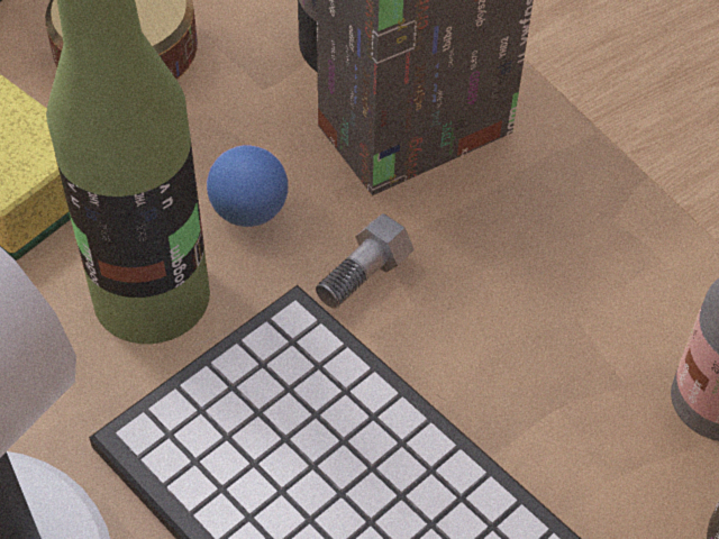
the point at (135, 126) vs the bolt seen at (366, 259) nearer ... point at (135, 126)
range the point at (166, 380) to the bolt seen at (366, 259) (meters) ... 0.12
the ball seen at (247, 185) depth from viewpoint (meters) ... 0.68
